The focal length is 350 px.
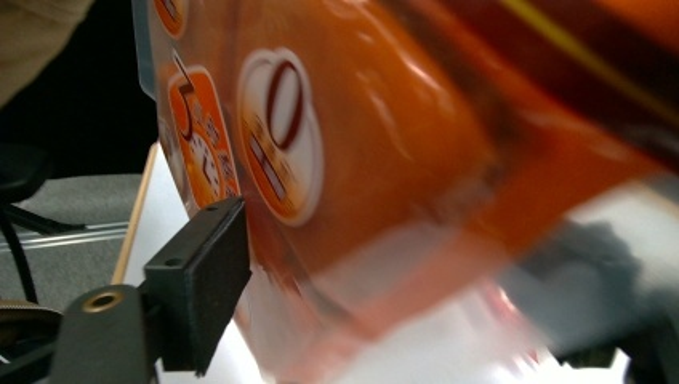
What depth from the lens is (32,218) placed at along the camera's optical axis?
3.738 ft

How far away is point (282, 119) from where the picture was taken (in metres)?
0.091

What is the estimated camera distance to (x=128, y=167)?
1.305 meters

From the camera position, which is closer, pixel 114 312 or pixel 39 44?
pixel 114 312

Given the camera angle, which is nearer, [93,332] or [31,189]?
[93,332]

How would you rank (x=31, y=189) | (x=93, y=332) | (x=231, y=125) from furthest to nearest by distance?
1. (x=31, y=189)
2. (x=231, y=125)
3. (x=93, y=332)

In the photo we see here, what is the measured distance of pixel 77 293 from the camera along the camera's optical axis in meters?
0.996

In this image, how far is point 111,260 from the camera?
110.0 cm

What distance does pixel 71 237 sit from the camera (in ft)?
3.819

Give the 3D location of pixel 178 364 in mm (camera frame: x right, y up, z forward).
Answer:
(-31, -34, 67)

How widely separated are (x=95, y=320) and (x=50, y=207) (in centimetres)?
159.1

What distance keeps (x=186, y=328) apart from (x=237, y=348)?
0.532 feet

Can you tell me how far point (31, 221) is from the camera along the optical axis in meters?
1.136

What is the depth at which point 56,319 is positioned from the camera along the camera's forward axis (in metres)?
0.309

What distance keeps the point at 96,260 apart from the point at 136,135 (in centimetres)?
44.7

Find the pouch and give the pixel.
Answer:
[359,160]

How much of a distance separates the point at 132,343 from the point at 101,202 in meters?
1.535

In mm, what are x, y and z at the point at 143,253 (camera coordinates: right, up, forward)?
(-151, -48, 268)
